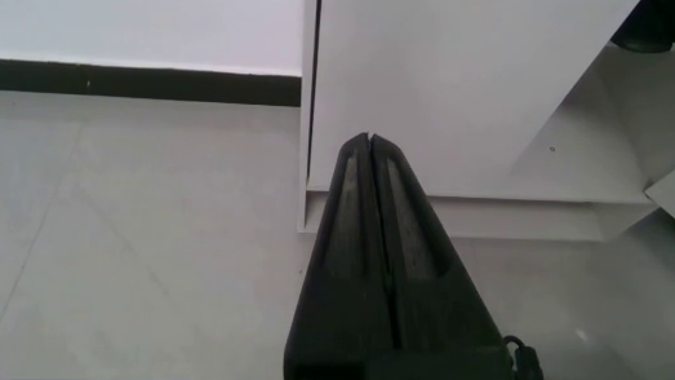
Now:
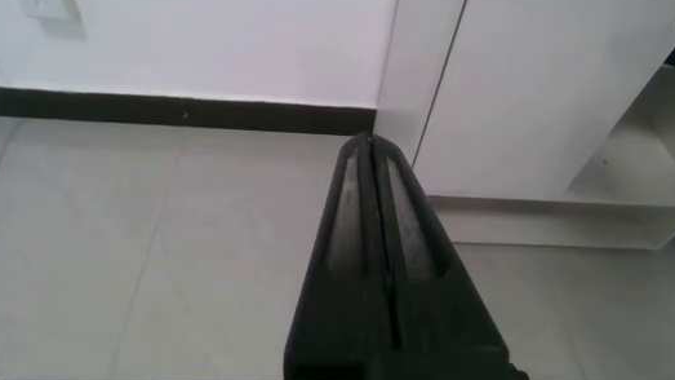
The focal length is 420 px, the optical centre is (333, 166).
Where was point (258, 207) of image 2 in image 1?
[162, 191]
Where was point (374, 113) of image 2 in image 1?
[300, 81]
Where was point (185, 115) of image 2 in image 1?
[85, 83]
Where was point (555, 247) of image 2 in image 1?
[494, 239]
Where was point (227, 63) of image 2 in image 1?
[121, 25]
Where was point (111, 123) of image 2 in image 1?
[5, 91]
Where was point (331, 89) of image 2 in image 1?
[247, 55]
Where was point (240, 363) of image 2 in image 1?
[118, 372]
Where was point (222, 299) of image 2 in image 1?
[107, 298]
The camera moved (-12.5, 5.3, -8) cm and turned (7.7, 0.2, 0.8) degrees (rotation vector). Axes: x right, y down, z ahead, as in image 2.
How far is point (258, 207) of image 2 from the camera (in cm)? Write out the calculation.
Match in image 1: (162, 191)
Lens distortion: small
Without the rotation = (162, 191) rotated by (-7.7, -0.2, -0.8) degrees = (158, 251)
Disparity in x = 158 - 258 = -100 px
Pixels from centre = 158 - 333 = -175 px
Depth = (focal length * move right - pixels from centre * move ahead) / disparity = (420 * (-12.5) - (-175) * (-8)) / (-100) = (-5250 - 1400) / (-100) = -6650 / (-100) = 66.5 cm
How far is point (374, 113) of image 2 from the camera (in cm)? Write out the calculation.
Match in image 1: (300, 81)
Lens distortion: small
Without the rotation = (300, 81) rotated by (-7.7, -0.2, -0.8) degrees = (298, 139)
Disparity in x = 298 - 374 = -76 px
Pixels from centre = 298 - 333 = -35 px
Depth = (focal length * move right - pixels from centre * move ahead) / disparity = (420 * (-12.5) - (-35) * (-8)) / (-76) = (-5250 - 280) / (-76) = -5530 / (-76) = 72.8 cm
